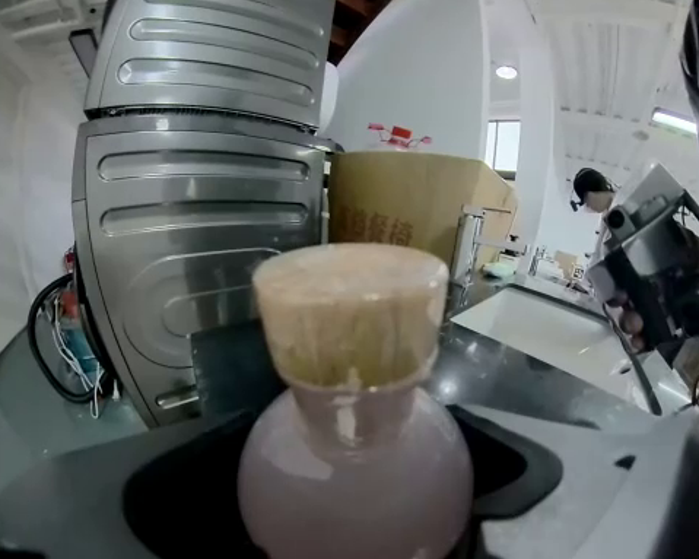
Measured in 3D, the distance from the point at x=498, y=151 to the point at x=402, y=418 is 770 cm.
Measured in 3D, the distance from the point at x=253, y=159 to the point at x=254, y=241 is 17 cm.
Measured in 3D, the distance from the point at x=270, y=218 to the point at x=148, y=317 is 33 cm.
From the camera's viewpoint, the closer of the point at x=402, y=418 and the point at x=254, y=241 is the point at x=402, y=418.
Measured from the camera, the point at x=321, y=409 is 6 cm away.
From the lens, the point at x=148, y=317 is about 34 cm away.
